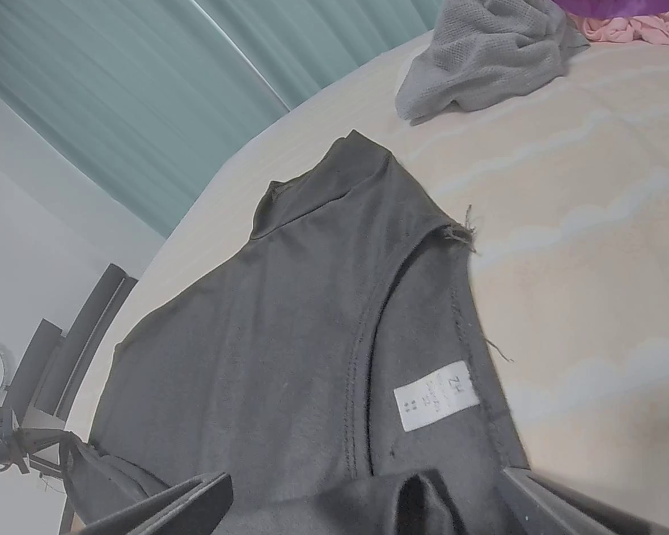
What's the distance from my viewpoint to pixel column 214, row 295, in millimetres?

Approx. 320 millimetres.

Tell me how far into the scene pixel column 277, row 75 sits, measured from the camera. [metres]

Approx. 1.422 metres.

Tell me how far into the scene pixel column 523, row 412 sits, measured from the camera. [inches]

Approx. 3.3 inches.

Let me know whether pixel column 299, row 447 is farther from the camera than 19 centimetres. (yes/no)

No.

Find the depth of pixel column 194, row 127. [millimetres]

Approx. 1722 millimetres.

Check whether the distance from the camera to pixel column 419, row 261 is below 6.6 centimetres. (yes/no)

No.

